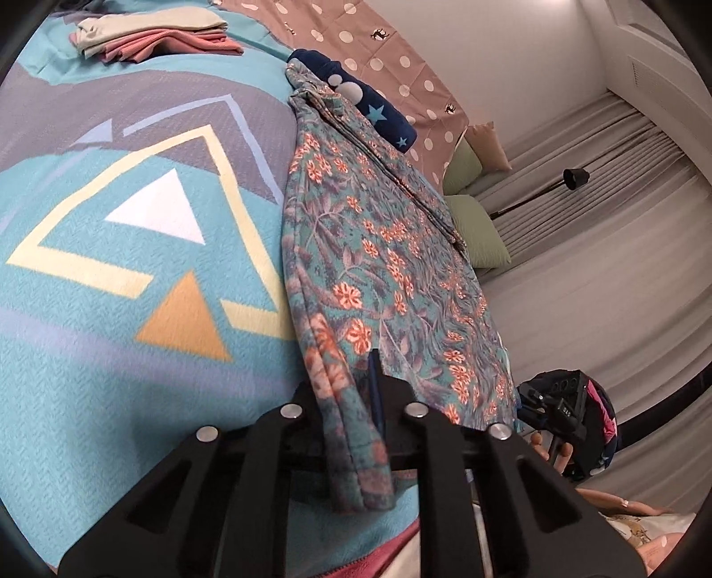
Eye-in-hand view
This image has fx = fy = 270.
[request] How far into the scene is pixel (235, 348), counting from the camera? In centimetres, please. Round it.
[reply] 9 cm
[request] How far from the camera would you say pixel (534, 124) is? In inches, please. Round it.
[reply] 54 in
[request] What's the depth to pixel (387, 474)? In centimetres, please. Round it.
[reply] 6 cm
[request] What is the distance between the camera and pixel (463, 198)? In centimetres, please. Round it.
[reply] 149 cm
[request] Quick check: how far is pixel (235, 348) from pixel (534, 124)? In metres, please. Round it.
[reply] 2.23 m
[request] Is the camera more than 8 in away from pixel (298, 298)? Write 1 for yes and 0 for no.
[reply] 0
